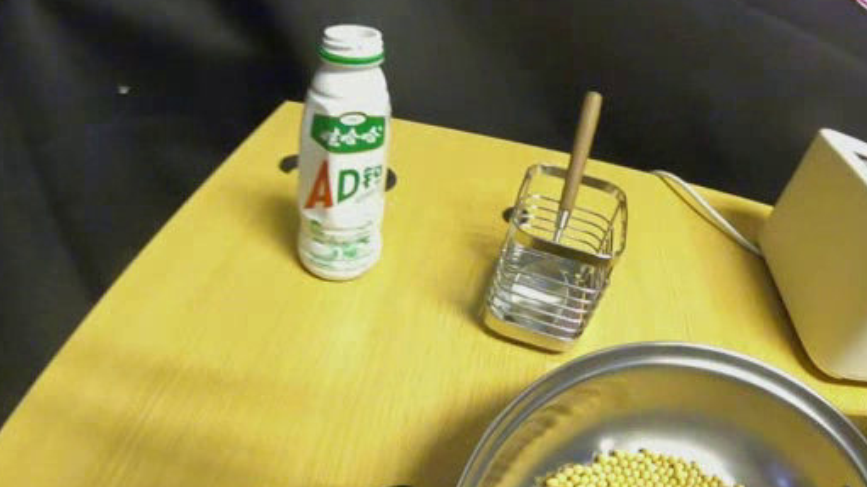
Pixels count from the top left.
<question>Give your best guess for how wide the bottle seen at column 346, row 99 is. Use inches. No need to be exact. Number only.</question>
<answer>2</answer>
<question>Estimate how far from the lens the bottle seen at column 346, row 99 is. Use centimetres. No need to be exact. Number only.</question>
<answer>32</answer>
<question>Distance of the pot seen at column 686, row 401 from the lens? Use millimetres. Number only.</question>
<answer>297</answer>
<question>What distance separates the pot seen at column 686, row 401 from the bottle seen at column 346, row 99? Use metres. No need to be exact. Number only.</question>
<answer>0.29</answer>
